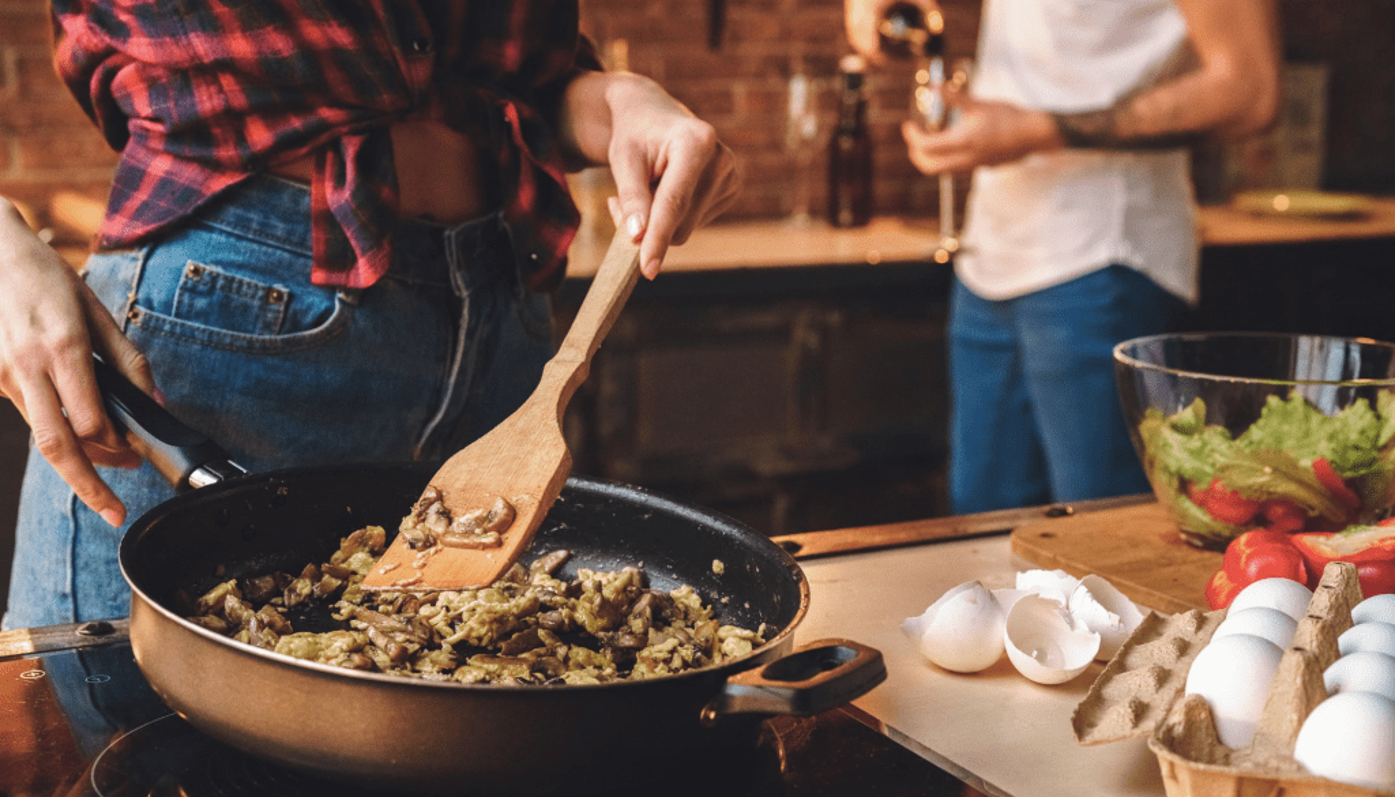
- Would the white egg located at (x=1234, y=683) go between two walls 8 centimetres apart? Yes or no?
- yes
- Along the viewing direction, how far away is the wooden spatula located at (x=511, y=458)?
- 101.5 centimetres.
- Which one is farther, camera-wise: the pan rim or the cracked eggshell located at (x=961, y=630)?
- The cracked eggshell is the more distant one.
